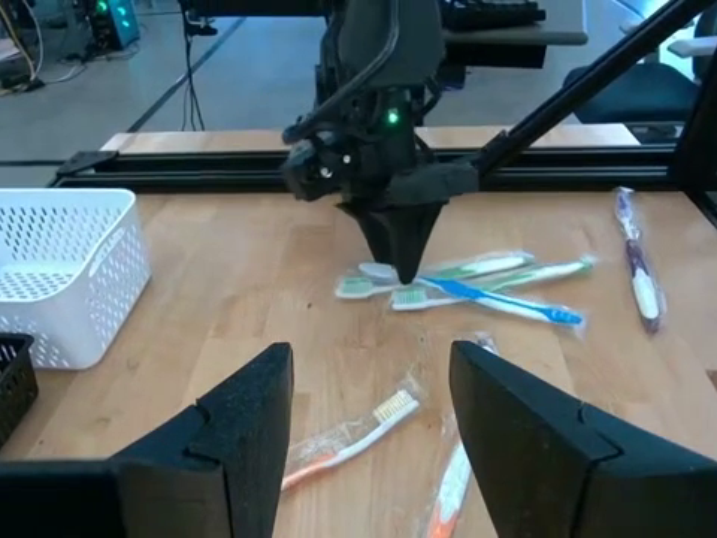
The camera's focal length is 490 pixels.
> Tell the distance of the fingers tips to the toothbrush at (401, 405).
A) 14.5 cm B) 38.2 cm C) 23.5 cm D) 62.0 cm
C
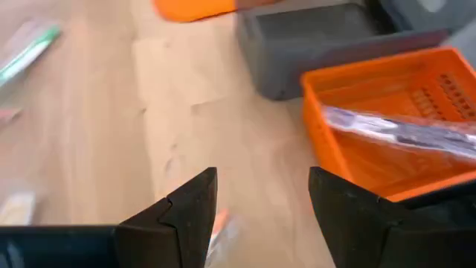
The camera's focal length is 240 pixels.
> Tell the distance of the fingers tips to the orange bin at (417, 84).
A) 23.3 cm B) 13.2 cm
A
